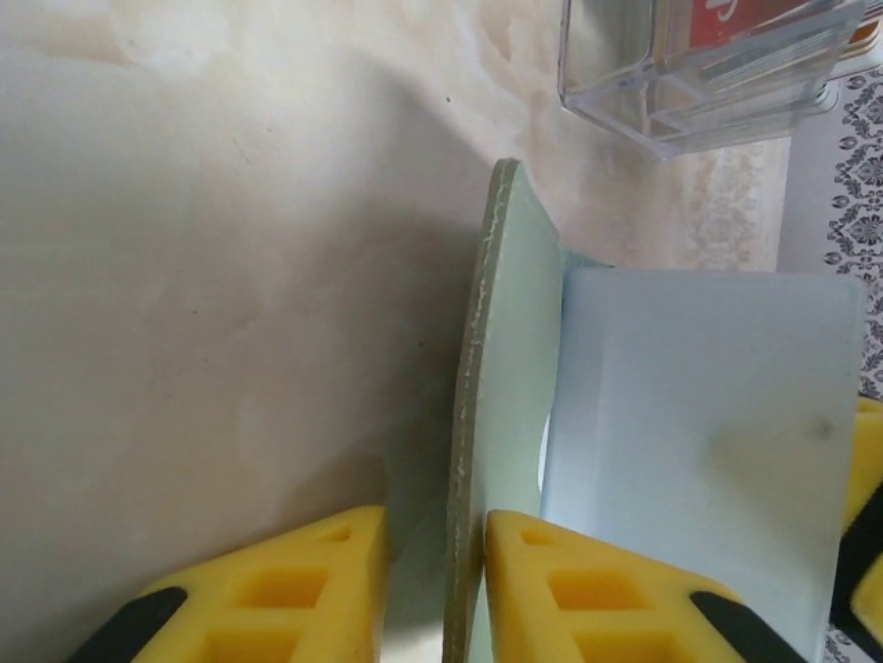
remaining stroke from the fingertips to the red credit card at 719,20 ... 61mm
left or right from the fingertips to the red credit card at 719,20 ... right
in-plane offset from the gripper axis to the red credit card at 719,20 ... right: 59mm; up: 82mm
